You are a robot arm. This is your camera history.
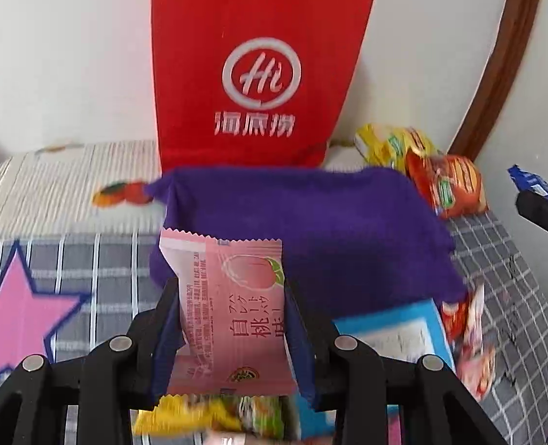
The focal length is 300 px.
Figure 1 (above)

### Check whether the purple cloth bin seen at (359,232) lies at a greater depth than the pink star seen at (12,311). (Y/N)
Y

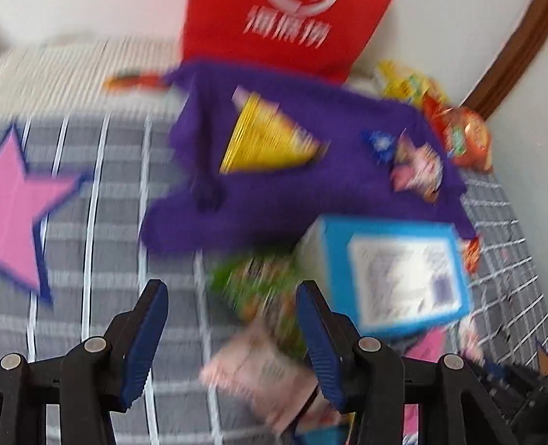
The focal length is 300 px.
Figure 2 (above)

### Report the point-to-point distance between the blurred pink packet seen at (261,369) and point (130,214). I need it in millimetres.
153 mm

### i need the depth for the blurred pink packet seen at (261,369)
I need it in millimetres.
171 mm

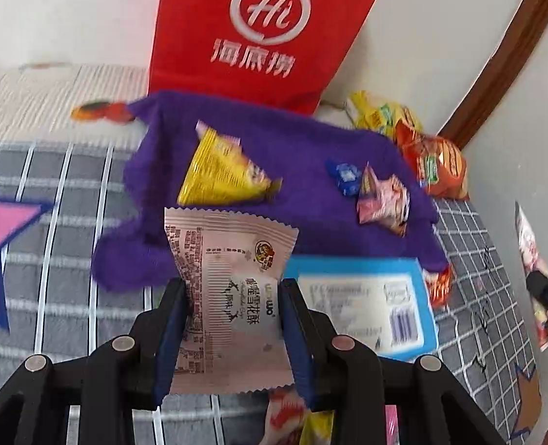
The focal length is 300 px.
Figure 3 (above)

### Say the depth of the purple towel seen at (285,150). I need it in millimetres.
355 mm

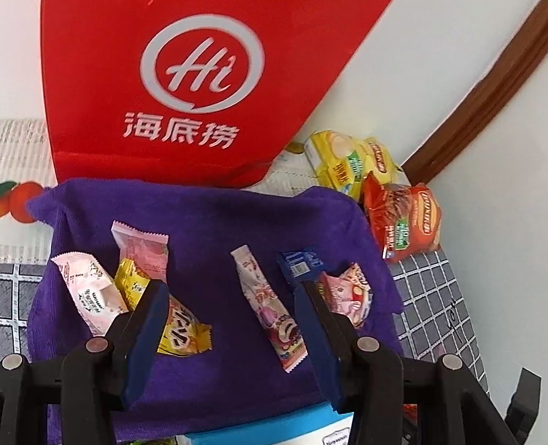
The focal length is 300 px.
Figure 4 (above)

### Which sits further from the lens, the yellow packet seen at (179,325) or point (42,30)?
the yellow packet seen at (179,325)

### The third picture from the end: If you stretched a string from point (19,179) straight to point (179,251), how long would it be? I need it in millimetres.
164 mm

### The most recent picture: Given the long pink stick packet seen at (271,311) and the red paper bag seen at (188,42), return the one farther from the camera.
the long pink stick packet

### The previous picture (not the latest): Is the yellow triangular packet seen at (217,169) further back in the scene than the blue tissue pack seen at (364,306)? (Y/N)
Y

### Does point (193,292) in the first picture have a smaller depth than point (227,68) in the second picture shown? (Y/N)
Y

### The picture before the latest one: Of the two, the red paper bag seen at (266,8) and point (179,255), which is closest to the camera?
point (179,255)

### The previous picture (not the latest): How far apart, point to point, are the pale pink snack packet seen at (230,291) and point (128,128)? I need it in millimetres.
267 mm

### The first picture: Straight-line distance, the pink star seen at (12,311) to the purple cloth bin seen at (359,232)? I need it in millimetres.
409 mm

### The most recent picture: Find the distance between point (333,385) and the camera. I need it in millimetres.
73 mm

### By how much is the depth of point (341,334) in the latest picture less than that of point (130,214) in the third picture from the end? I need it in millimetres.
132 mm

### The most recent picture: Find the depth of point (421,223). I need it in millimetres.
412 mm

